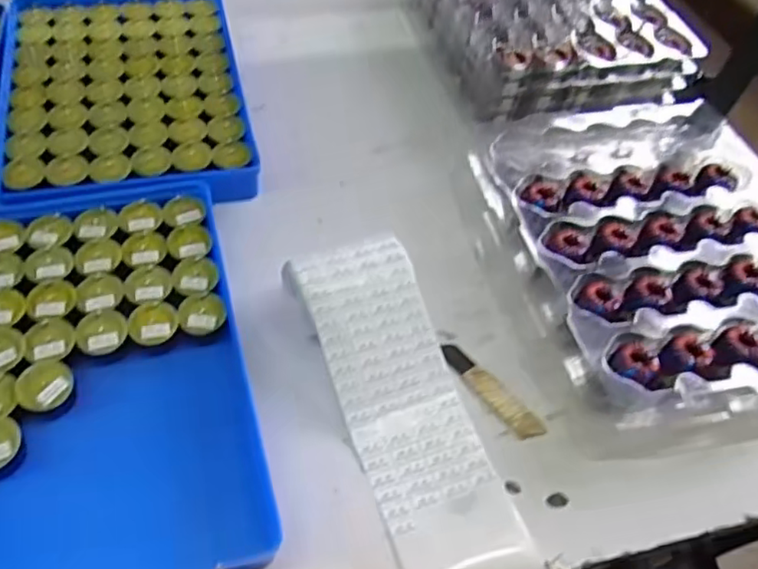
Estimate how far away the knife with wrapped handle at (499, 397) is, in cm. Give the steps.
Edges: (440, 345), (538, 436)
Actual span ≈ 10.1 cm
Span in the image = √((538 - 440)² + (436 - 345)²) = 134 px
Focal length ≈ 610 px
Distance = focal length × actual span / span in the image = 610 × 10.1 / 134 = 46.0 cm
